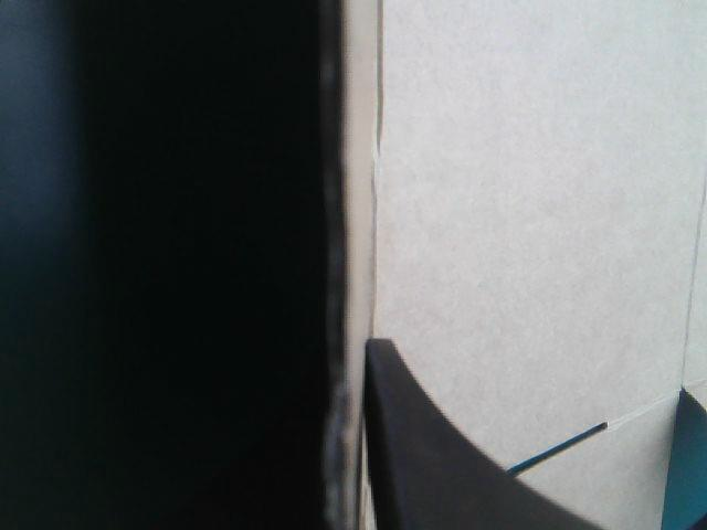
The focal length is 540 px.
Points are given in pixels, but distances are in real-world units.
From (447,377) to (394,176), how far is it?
0.069 meters

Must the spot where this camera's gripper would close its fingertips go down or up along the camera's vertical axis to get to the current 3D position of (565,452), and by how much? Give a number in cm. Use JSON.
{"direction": "down", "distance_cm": 5.3}

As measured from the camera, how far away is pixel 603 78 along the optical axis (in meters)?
0.189

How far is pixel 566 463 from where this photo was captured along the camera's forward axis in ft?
0.717

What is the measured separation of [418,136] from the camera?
0.488 ft

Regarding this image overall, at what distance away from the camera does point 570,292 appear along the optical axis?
200mm

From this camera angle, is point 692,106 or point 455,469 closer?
point 455,469

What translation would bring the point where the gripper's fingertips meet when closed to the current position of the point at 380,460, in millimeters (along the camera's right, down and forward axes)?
(3, 4, -32)

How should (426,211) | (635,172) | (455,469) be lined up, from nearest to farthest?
1. (455,469)
2. (426,211)
3. (635,172)

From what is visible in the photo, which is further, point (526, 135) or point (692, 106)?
point (692, 106)

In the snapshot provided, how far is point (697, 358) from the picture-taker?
262 millimetres

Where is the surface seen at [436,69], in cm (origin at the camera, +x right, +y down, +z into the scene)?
(2.4, -4.6, 14.8)

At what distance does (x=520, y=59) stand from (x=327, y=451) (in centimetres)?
13.3

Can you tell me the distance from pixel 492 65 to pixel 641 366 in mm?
155

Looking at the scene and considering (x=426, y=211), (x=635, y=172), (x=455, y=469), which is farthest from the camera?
(x=635, y=172)

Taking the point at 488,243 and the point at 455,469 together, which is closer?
the point at 455,469

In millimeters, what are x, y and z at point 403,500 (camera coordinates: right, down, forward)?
(6, 30, 63)

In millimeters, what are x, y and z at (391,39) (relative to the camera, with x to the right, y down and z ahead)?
(11, -50, 139)

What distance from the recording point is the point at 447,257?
6.43 inches

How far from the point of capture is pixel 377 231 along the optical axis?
148 millimetres

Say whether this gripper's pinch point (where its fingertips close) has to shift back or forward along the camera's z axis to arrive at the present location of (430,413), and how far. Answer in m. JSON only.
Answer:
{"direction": "back", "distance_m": 0.035}

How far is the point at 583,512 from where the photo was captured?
0.232 meters

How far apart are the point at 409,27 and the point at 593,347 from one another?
0.146 metres

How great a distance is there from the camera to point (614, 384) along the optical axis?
228 mm

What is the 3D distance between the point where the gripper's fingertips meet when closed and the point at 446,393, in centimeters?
6.4

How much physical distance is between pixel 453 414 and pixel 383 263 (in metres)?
0.062

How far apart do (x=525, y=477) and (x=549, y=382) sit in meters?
0.037
